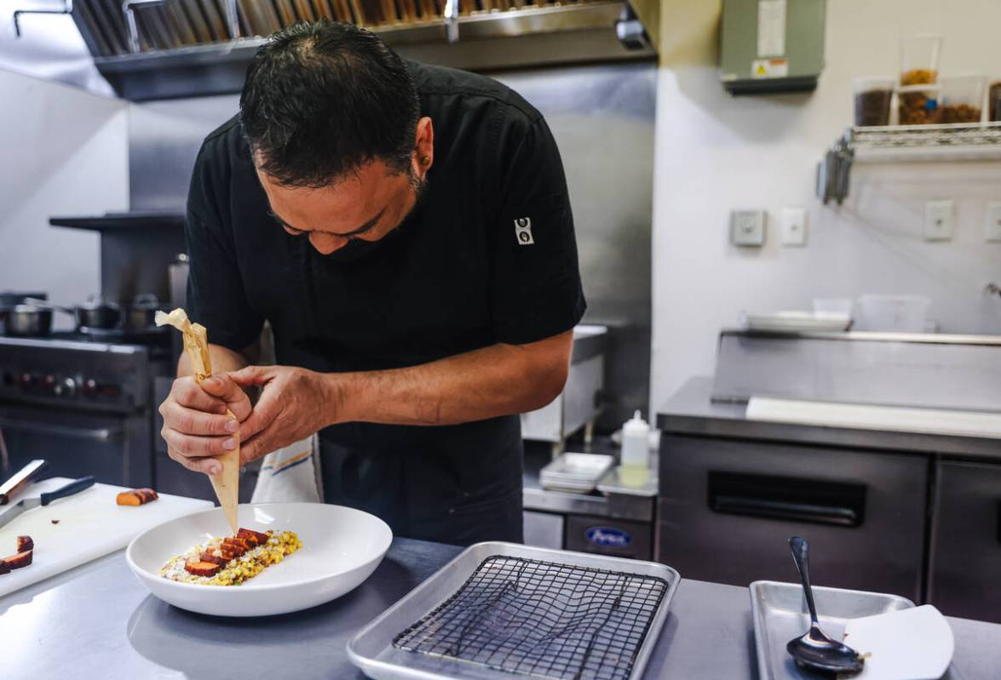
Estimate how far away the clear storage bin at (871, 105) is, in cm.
228.7
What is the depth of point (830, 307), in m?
2.562
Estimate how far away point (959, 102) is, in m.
2.197
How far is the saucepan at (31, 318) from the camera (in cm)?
318.9
